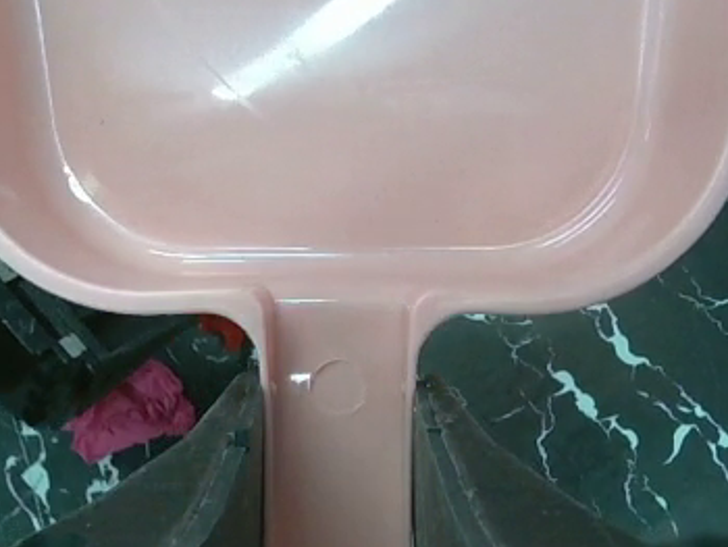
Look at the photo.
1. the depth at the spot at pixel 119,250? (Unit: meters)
0.157 m
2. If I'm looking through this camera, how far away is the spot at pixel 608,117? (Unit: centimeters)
16.2 cm
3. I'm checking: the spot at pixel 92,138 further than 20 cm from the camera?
no
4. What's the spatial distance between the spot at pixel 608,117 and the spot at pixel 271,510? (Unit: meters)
0.098 m
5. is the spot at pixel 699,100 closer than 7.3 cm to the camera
no
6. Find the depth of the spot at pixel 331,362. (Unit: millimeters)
137 mm
